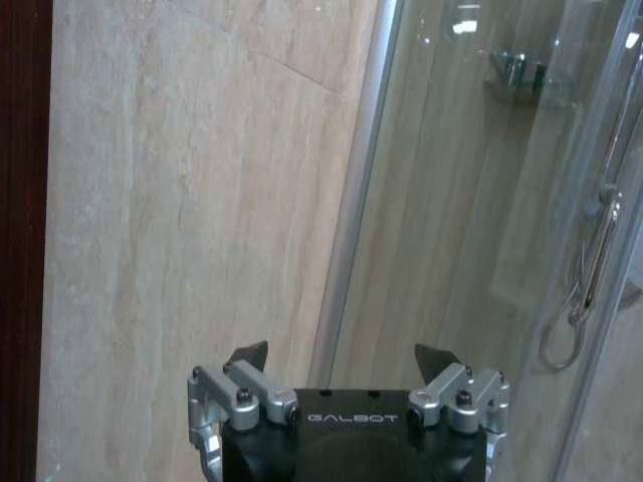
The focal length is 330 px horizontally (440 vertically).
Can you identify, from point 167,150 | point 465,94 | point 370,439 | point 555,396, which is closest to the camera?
point 370,439

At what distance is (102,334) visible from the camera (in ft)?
1.388

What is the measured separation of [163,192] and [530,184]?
0.547 metres

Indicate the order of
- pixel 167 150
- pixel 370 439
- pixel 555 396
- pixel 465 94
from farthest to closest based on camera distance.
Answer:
1. pixel 465 94
2. pixel 555 396
3. pixel 167 150
4. pixel 370 439

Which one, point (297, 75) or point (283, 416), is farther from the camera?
point (297, 75)

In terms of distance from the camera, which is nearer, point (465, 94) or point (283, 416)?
point (283, 416)

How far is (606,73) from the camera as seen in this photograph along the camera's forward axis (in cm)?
45.2

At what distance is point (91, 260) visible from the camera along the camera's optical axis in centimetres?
39.5

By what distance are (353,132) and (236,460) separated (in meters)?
0.608

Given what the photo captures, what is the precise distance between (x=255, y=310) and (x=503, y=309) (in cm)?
42.3

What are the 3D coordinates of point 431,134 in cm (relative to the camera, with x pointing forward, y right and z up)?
(60.9, 19.6, 15.5)

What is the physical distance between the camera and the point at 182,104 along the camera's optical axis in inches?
16.80

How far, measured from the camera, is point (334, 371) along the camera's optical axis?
2.367ft

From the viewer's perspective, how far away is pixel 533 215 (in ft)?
1.673

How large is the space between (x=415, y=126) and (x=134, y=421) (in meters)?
0.602

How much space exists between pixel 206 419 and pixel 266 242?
1.446 ft

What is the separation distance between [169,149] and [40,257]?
0.165 meters

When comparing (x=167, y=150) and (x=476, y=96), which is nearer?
(x=167, y=150)

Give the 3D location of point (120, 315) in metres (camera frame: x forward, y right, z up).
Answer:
(0.432, -0.275, -0.071)

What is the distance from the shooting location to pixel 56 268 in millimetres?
372

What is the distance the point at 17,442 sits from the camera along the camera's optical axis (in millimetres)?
370

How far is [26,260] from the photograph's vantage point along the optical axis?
33.8 cm

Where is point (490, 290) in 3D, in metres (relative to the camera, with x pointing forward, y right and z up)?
(0.546, 0.275, -0.057)
